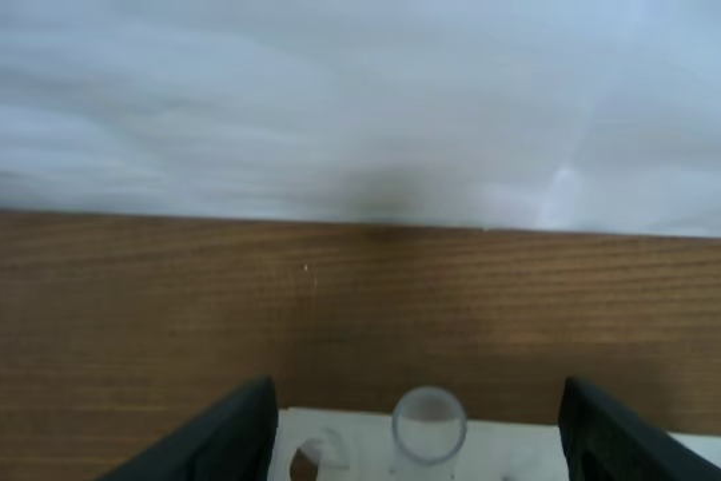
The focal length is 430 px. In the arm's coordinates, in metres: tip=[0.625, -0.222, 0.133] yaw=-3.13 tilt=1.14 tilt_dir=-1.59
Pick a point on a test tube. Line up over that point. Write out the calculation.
Test tube: at (417, 428)
Spot straight below the gripper: (411, 447)
Gap right in the picture ≈ 0.001 m
Gap up in the picture ≈ 0.006 m
Picture right, in the arm's axes = (cos(yaw), sin(yaw)) = (cos(-3.13), sin(-3.13)) = (-1.000, -0.012)
Picture up, in the arm's axes = (-sin(yaw), cos(yaw)) = (0.012, -1.000)
Move = gap right * picture right + gap up * picture up = 0.001 * (-1.000, -0.012) + 0.006 * (0.012, -1.000) = (-0.001, -0.006) m
Target = tip + move = (0.625, -0.222) + (-0.001, -0.006) = (0.624, -0.228) m
Length of the move = sqrt((-0.001)^2 + (-0.006)^2) = 0.006 m
Lined up to begin with (within 0.02 m)? 0.006 < 0.02, so yes
